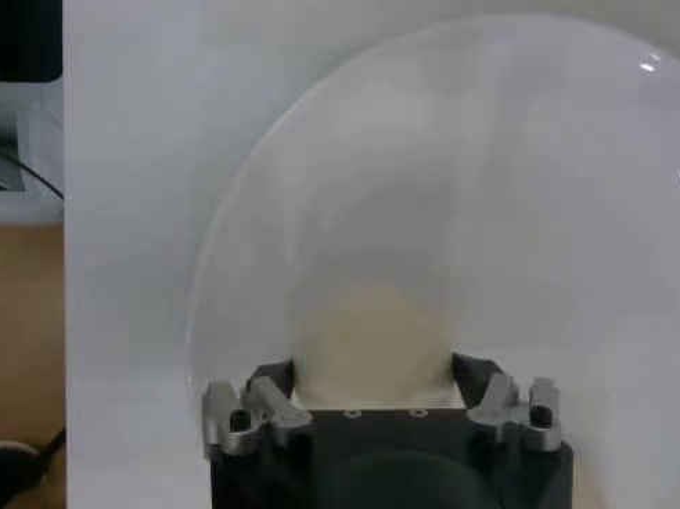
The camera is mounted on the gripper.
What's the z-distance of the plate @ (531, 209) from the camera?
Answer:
232 mm
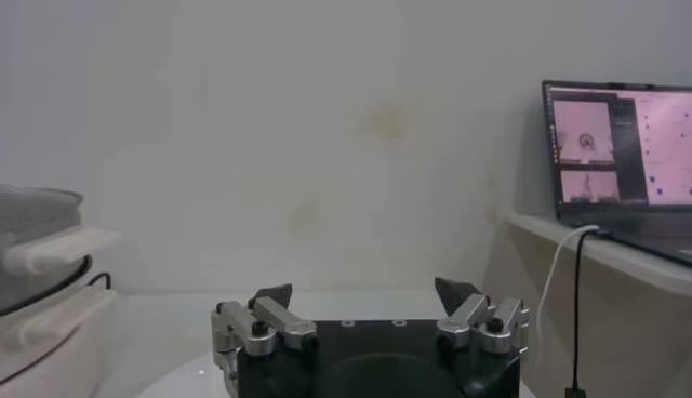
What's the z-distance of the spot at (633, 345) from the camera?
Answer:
551 mm
